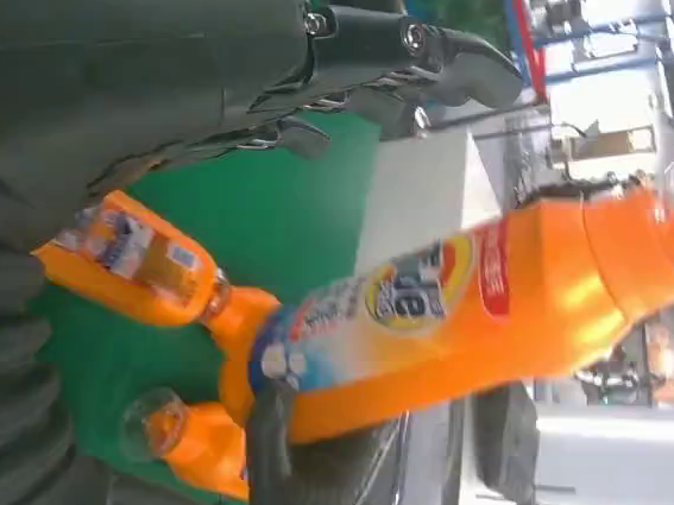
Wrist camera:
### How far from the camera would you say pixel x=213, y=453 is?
47.4 centimetres

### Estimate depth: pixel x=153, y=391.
47.4 centimetres

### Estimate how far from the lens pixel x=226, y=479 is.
48.7 centimetres

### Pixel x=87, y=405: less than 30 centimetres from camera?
no

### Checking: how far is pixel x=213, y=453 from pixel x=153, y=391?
7.7 centimetres

